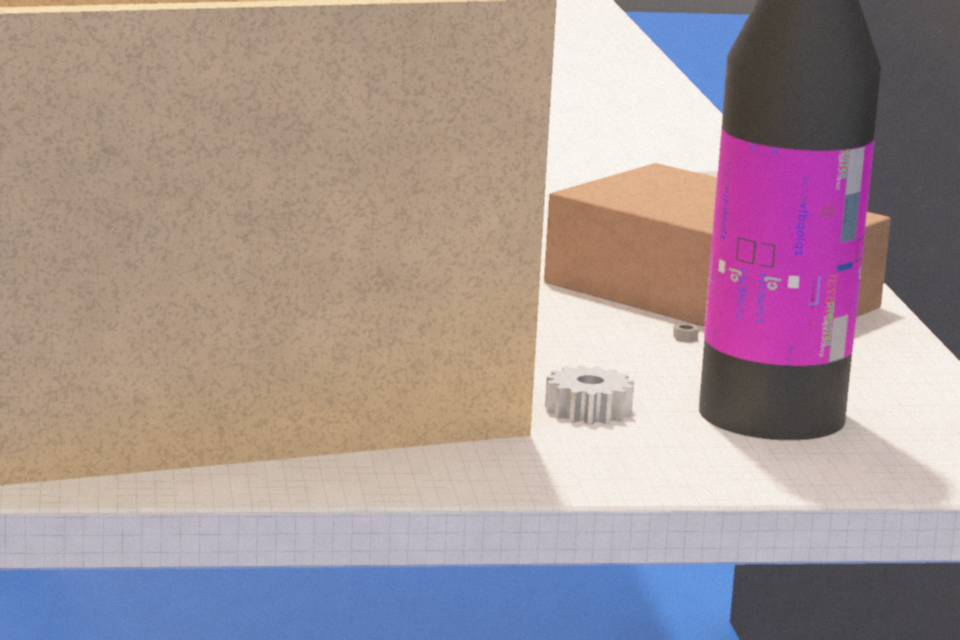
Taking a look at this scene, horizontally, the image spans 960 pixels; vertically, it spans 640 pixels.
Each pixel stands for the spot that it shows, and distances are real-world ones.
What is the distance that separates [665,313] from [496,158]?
0.281 metres

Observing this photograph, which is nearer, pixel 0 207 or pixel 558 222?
pixel 0 207

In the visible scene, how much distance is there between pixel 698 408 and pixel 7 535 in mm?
372

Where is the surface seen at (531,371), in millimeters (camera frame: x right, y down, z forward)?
(25, 25, 1277)

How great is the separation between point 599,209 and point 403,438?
28.9 centimetres

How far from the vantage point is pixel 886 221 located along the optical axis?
1.504m

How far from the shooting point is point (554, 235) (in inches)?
60.04

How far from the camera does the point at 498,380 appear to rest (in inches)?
50.04

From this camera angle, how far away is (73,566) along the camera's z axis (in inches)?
46.22

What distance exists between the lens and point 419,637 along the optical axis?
274.1 centimetres

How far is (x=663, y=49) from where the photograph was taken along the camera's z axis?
5737 millimetres

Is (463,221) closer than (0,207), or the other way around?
(0,207)

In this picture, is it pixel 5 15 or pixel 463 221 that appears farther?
pixel 463 221

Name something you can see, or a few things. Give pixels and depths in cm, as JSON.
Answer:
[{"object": "gear", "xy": [589, 395], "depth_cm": 130.2}]

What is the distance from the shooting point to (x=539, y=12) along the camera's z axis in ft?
4.000

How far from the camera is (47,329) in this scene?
1.175 meters

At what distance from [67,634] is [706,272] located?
1407 millimetres

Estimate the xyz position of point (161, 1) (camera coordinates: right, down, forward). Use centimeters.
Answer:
(-19.1, -19.1, 155.2)
